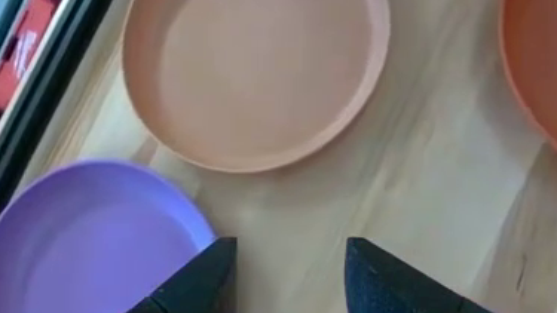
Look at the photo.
In this picture, how far from the camera is the spot at (363, 169)? Roughly is fine. Write numbers in words.
Thirty-one centimetres.

What distance separates the spot at (6, 131) from the camera? Roughly is fine. Write numbers in words.
Thirty-six centimetres.

Measure how far the spot at (481, 86) and the spot at (155, 129) are from each other. Roughly is fine. Write numbers in words.
Twenty-one centimetres.

What's the depth to the spot at (308, 157)? Roughly is fine. Write numbers in words.
Thirty-two centimetres.

If I'm looking through this camera, how far away is the spot at (272, 239)? Roughly is fine. Write numbers in words.
Thirty-one centimetres.

Which of the spot at (401, 272) and the spot at (155, 129) is at the greater distance from the camera?
The spot at (155, 129).

